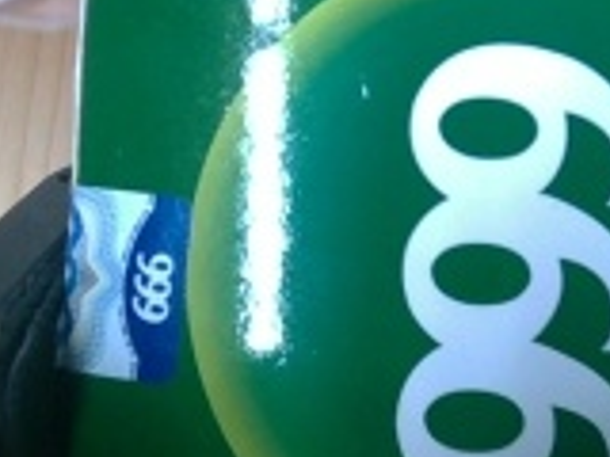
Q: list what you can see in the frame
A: green box with a seal sticker, something black at the left edge, pale wood-look surface
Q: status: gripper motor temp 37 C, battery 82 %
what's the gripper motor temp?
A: 37 C
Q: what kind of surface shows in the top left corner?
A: light, wood-look surface
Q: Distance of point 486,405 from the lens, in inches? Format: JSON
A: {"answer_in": 2.8}
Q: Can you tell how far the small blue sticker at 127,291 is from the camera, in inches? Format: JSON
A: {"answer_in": 2.9}
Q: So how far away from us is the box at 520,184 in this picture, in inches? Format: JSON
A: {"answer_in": 2.7}
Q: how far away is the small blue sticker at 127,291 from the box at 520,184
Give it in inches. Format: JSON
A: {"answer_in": 1.4}
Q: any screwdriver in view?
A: no, none visible
